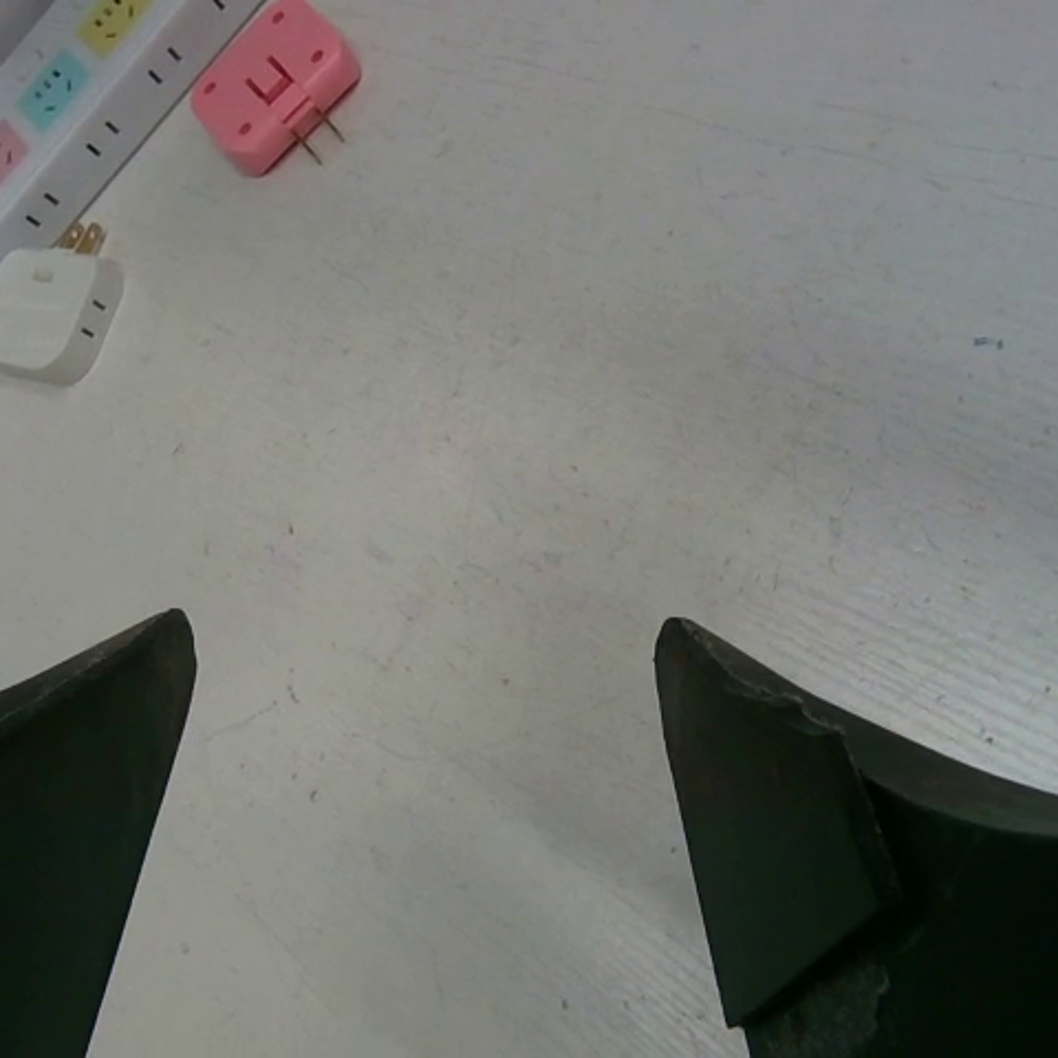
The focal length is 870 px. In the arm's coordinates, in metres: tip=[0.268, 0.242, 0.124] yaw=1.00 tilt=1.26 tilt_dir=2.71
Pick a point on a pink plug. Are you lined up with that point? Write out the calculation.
Pink plug: pixel (276, 84)
Going straight down, the gripper lands at: (593, 719)
Gap right in the picture: about -0.109 m
Gap up in the picture: about 0.252 m
Picture right, in the arm's axes = (cos(yaw), sin(yaw)) = (cos(1.00), sin(1.00)) = (0.540, 0.841)
Picture up, in the arm's axes = (-sin(yaw), cos(yaw)) = (-0.841, 0.540)
Move = gap right * picture right + gap up * picture up = -0.109 * (0.540, 0.841) + 0.252 * (-0.841, 0.540) = (-0.271, 0.044) m
New position = tip + move = (0.268, 0.242) + (-0.271, 0.044) = (-0.003, 0.286) m
Distance to move = sqrt((-0.271)^2 + 0.044^2) = 0.275 m
Lined up (within 0.02 m)? 0.275 >= 0.02, so no
